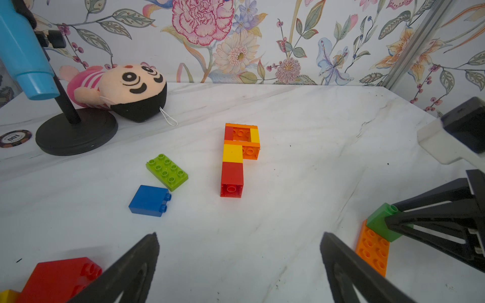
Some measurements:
<question>Measuring horizontal pixel position from the image's left edge, is the plush doll nearer to that edge than the small green brick at pixel (380, 223)?</question>
<answer>yes</answer>
<question>For someone opposite the camera, to bring the small green brick at pixel (380, 223) closer to the blue brick at pixel (150, 201), should I say move it to your left or right?</question>
<answer>right</answer>
<question>A stop to keep the blue brick at pixel (150, 201) from being dragged toward the gripper should go on which side of the blue brick at pixel (150, 201), left or right, in the camera's view?</question>
<answer>right</answer>
<question>Which would a tape measure from the camera show a bigger reading for, the red brick at pixel (60, 277) or the blue brick at pixel (150, 201)?</question>
<answer>the blue brick</answer>
<question>Do you disagree or agree: the gripper isn't to the right of the plush doll in the wrist camera image.</question>
<answer>disagree</answer>
